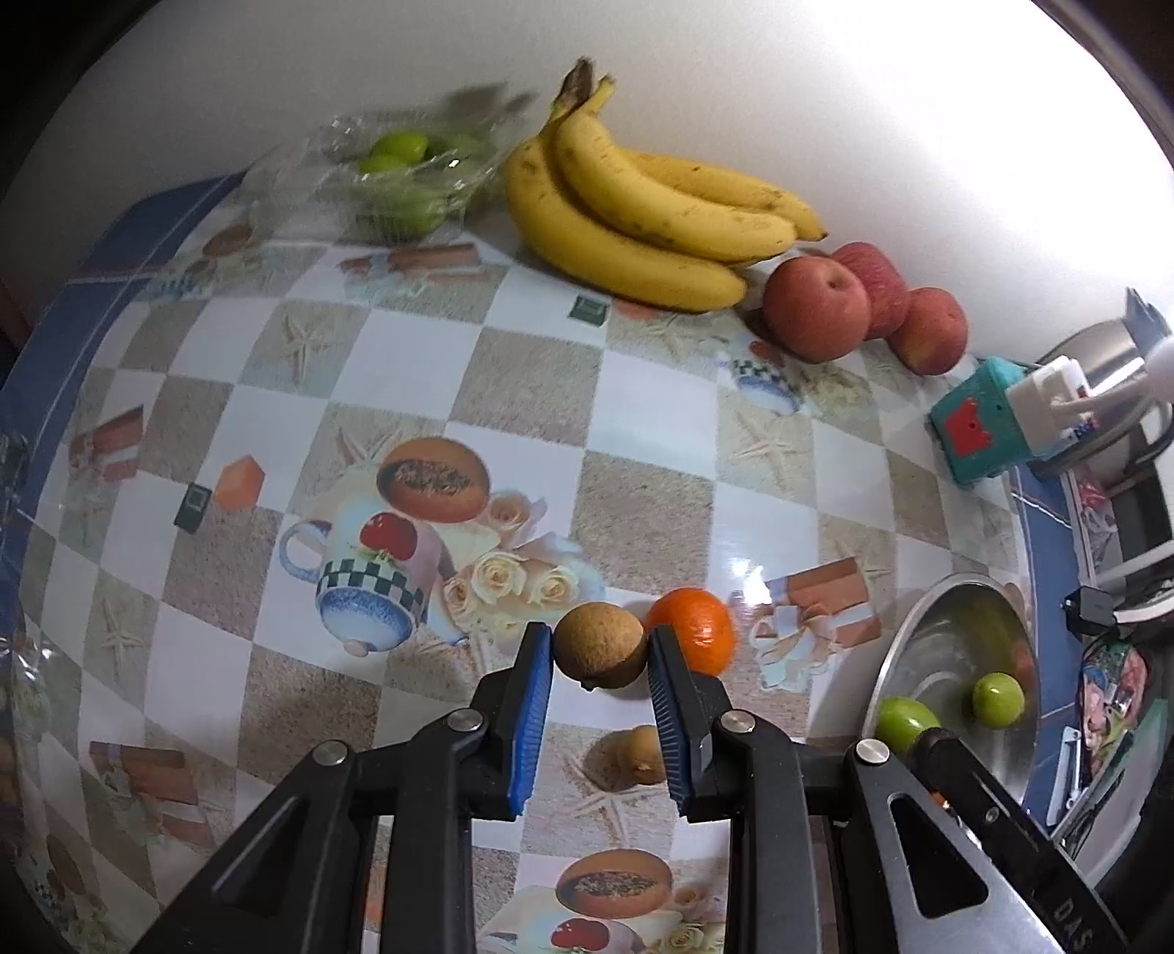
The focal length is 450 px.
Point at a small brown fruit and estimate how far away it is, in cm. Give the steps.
Pixel: (601, 643)
Edge pixels: (598, 602), (601, 687)
Apparent size = √((601 − 598)² + (687 − 602)²) = 85 px
Real size ≈ 2.3 cm
Distance = focal length × real size ÷ apparent size = 450 × 2.3 ÷ 85 = 12.2 cm
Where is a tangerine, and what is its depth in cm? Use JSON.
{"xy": [698, 617], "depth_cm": 16.5}
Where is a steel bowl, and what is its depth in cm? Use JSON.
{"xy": [963, 630], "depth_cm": 22.9}
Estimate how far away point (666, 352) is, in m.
0.243
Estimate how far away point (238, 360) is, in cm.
18.8
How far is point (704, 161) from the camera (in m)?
0.263
